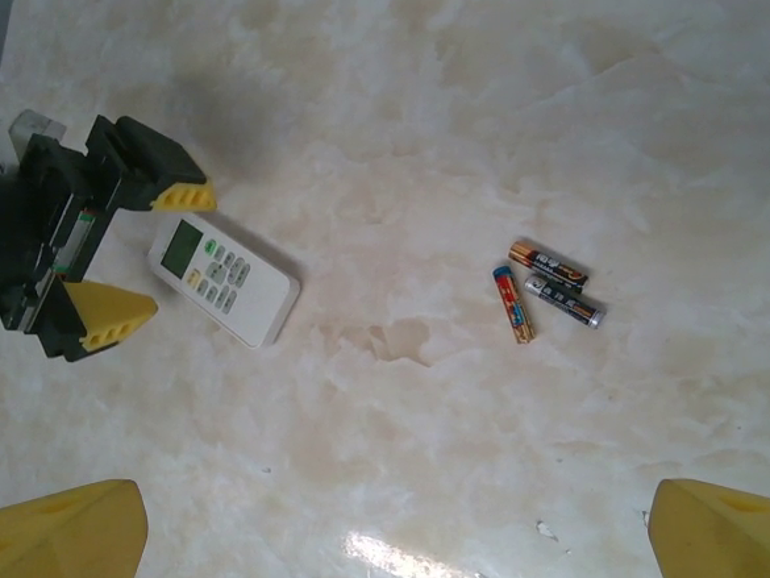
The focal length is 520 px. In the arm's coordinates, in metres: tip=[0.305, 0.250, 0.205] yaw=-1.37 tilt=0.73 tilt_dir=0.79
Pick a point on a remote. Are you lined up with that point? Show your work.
Remote: pixel (250, 296)
Spot straight below the gripper: (564, 425)
Offset right in the image: about -0.192 m
Offset up in the image: about 0.078 m
Image right, in the arm's axes = (cos(yaw), sin(yaw)) = (cos(-1.37), sin(-1.37)) = (0.199, -0.980)
Image up, in the arm's axes = (-sin(yaw), cos(yaw)) = (0.980, 0.199)
Move = offset right * image right + offset up * image up = -0.192 * (0.199, -0.980) + 0.078 * (0.980, 0.199) = (0.038, 0.204) m
New position = tip + move = (0.305, 0.250) + (0.038, 0.204) = (0.343, 0.454) m
Length of the move = sqrt(0.038^2 + 0.204^2) = 0.208 m
Lined up (within 0.02 m)? 0.208 >= 0.02, so no
